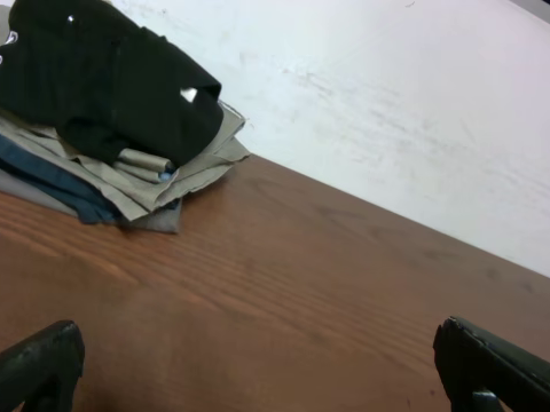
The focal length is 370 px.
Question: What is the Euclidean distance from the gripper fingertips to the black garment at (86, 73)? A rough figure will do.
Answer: around 0.32 m

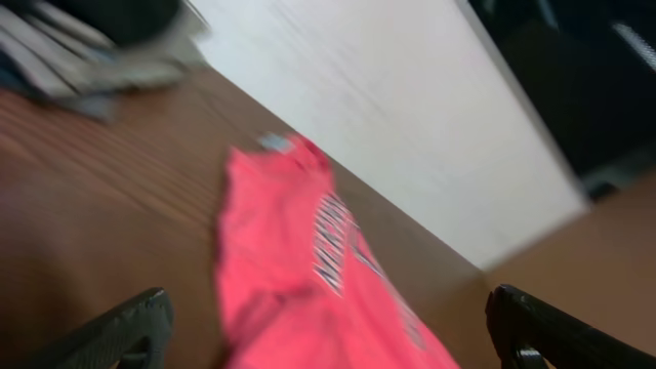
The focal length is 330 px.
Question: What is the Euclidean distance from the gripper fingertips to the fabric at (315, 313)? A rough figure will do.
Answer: around 0.28 m

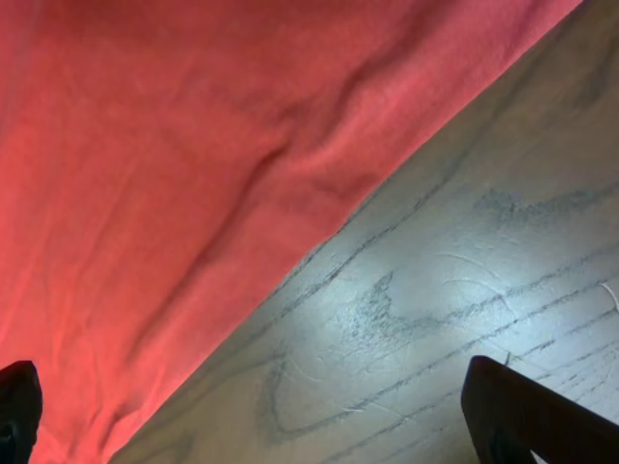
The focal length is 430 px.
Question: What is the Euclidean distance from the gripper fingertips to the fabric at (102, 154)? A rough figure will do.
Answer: around 0.15 m

